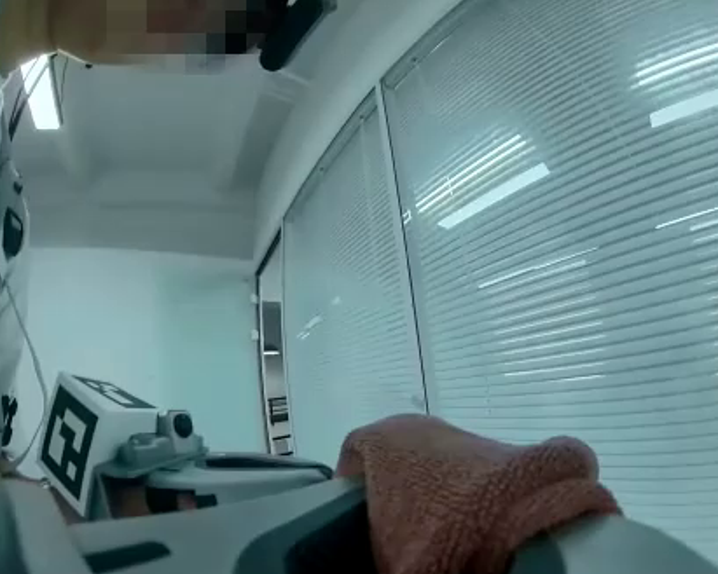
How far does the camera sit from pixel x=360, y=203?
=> 1.01m
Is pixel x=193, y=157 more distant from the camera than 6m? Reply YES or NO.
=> NO
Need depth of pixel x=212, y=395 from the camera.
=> 2.00m
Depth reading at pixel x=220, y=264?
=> 2.41m
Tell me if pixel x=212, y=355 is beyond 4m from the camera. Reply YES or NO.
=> NO
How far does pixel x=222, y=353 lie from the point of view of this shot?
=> 2.16m
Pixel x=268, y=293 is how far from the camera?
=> 2.54m
